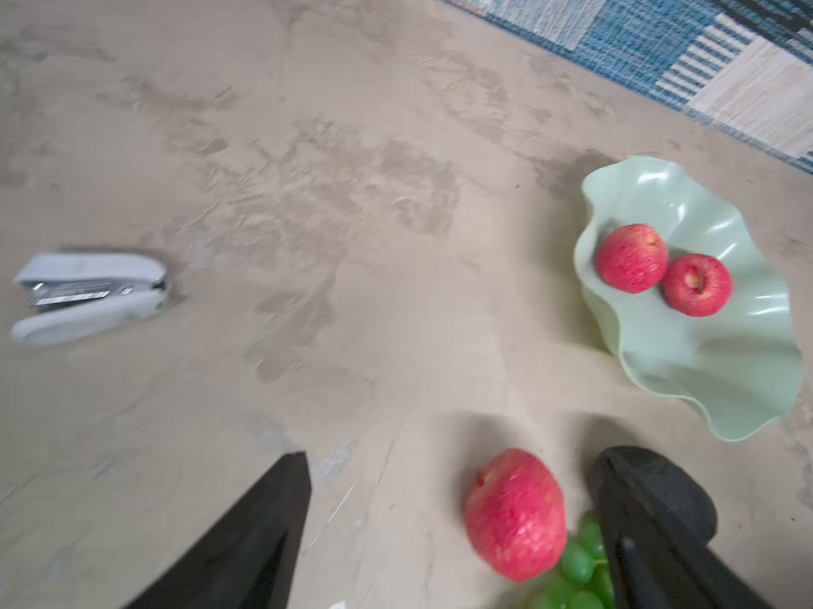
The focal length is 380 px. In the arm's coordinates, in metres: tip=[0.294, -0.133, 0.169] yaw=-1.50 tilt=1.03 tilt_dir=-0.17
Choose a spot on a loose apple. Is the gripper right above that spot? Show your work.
Loose apple: at (514, 513)
Where the gripper would land: (348, 489)
Offset right in the picture ≈ 0.078 m
Offset up in the picture ≈ -0.012 m
Picture right, in the arm's axes = (cos(yaw), sin(yaw)) = (cos(-1.50), sin(-1.50)) = (0.071, -0.997)
Picture up, in the arm's axes = (-sin(yaw), cos(yaw)) = (0.997, 0.071)
Move = offset right * picture right + offset up * picture up = 0.078 * (0.071, -0.997) + (-0.012) * (0.997, 0.071) = (-0.006, -0.079) m
New position = tip + move = (0.294, -0.133) + (-0.006, -0.079) = (0.288, -0.212) m
Length of the move = sqrt((-0.006)^2 + (-0.079)^2) = 0.079 m
Lined up (within 0.02 m)? 0.079 >= 0.02, so no
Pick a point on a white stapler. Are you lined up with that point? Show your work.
White stapler: at (91, 298)
Where the gripper would land: (348, 489)
Offset right in the picture ≈ -0.142 m
Offset up in the picture ≈ 0.080 m
Picture right, in the arm's axes = (cos(yaw), sin(yaw)) = (cos(-1.50), sin(-1.50)) = (0.071, -0.997)
Picture up, in the arm's axes = (-sin(yaw), cos(yaw)) = (0.997, 0.071)
Move = offset right * picture right + offset up * picture up = -0.142 * (0.071, -0.997) + 0.080 * (0.997, 0.071) = (0.070, 0.147) m
New position = tip + move = (0.294, -0.133) + (0.070, 0.147) = (0.364, 0.014) m
Length of the move = sqrt(0.070^2 + 0.147^2) = 0.163 m
Lined up (within 0.02 m)? 0.163 >= 0.02, so no
